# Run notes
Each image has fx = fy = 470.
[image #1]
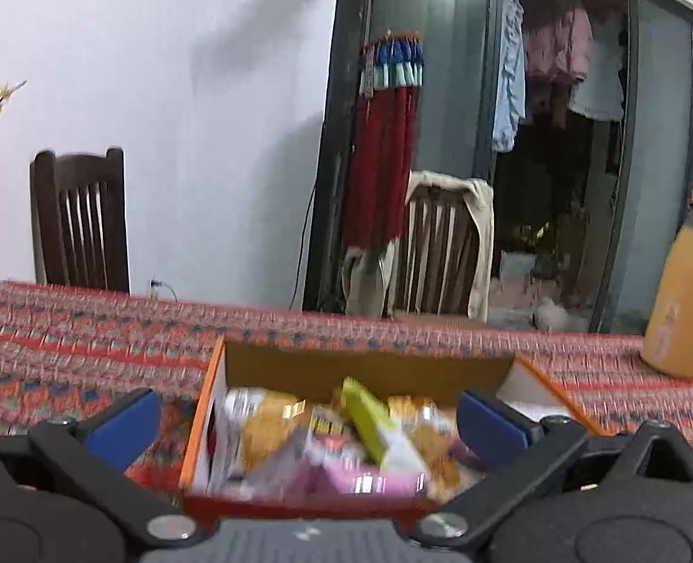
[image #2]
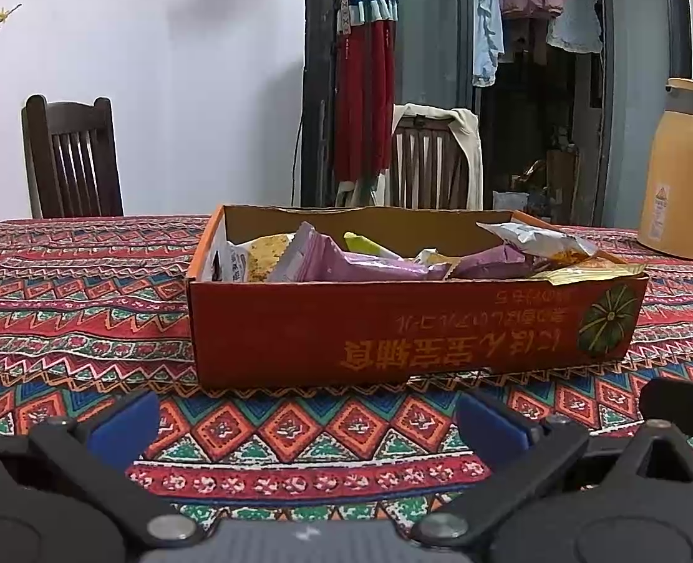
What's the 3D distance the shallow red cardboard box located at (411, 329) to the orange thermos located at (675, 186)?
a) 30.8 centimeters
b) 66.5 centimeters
b)
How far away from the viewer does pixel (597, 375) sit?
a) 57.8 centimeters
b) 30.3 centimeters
b)
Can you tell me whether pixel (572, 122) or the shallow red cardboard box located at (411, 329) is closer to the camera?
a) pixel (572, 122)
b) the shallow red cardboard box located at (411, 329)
b)
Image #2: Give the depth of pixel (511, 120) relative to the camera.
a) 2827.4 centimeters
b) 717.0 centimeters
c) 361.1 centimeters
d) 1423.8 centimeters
c)
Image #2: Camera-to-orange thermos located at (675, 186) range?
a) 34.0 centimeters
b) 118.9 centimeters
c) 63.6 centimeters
c)
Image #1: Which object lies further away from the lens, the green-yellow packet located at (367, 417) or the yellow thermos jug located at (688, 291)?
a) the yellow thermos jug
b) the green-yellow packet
a)
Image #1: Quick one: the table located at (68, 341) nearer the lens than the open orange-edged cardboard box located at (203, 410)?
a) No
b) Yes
a)
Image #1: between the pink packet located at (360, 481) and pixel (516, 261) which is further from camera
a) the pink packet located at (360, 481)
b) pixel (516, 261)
b)
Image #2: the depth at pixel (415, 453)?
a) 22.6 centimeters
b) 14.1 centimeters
a)
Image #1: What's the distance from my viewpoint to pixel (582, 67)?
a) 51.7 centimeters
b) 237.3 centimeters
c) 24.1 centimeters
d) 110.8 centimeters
b)
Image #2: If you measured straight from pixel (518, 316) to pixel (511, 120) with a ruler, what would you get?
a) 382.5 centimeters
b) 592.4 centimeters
a)
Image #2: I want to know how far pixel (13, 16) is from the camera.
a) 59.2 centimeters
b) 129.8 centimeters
a)
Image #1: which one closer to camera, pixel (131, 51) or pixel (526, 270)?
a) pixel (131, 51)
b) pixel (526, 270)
a)
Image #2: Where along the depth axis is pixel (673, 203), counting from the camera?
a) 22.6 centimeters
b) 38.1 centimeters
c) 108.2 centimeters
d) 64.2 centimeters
d)
